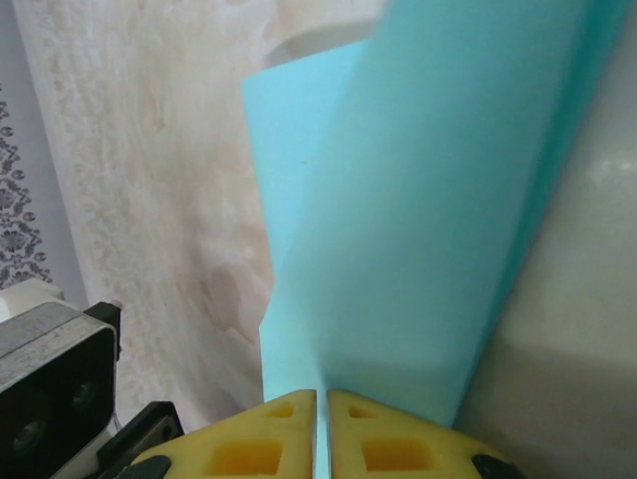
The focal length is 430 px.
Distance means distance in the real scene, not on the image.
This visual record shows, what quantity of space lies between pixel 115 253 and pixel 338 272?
28.7 centimetres

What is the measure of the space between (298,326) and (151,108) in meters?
0.123

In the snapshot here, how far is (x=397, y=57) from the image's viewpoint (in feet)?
0.236

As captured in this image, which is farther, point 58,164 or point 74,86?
point 58,164

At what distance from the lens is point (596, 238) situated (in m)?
0.053

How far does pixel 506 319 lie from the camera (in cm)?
6.5

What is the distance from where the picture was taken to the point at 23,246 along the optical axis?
1.953ft

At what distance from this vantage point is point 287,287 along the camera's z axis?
0.378 ft

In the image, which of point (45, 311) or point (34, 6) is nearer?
point (45, 311)

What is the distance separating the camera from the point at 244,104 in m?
0.114

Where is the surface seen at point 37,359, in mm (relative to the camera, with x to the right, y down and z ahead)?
(-72, 31, 109)

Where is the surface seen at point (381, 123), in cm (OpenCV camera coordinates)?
(1.1, -2.1, 7.8)

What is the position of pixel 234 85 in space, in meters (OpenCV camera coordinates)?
(-0.023, -0.042, 0.119)

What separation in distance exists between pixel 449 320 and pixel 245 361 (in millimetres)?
103

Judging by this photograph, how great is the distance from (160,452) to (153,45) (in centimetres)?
15.1

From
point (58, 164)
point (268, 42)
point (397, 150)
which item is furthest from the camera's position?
point (58, 164)

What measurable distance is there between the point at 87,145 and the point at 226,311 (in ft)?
0.779

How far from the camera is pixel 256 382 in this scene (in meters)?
0.154

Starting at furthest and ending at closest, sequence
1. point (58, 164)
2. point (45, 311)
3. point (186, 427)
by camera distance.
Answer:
point (58, 164) → point (186, 427) → point (45, 311)

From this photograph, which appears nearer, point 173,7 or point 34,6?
point 173,7

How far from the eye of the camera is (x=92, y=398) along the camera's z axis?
13.2cm

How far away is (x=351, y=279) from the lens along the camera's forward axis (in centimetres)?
9.4

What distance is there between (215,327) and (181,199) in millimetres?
54
